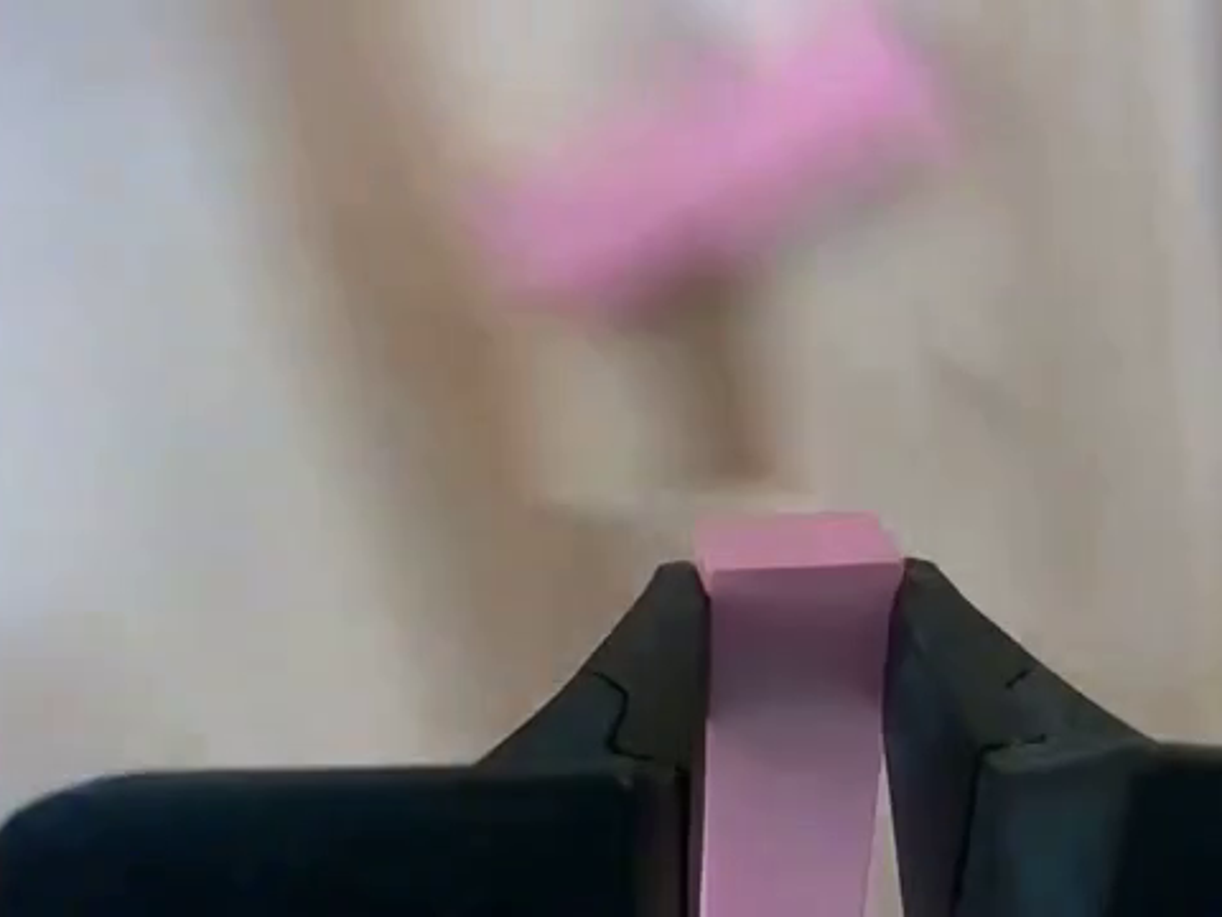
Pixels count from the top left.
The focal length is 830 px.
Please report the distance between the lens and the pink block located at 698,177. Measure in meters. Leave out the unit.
0.148
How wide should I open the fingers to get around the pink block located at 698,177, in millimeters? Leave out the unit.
30
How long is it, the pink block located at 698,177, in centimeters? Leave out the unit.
8.2
